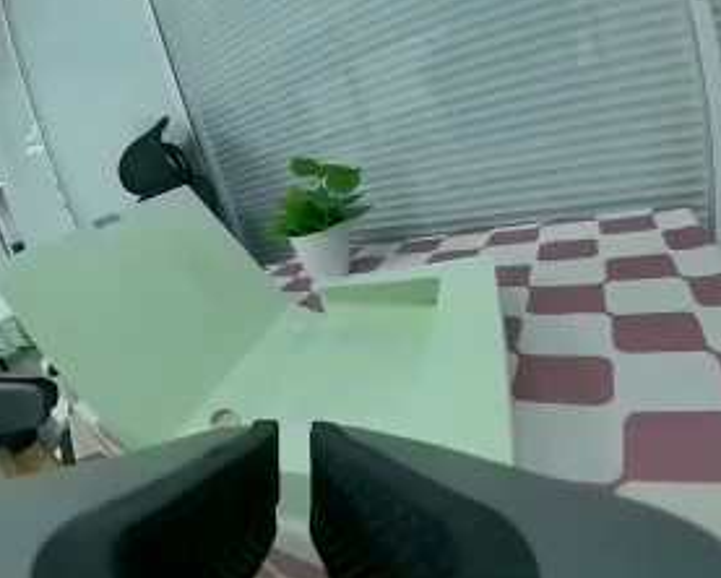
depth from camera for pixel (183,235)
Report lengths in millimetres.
About 457mm
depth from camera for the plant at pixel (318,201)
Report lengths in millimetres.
About 659mm
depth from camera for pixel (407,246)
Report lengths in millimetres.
About 769mm
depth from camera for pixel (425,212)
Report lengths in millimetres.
About 788mm
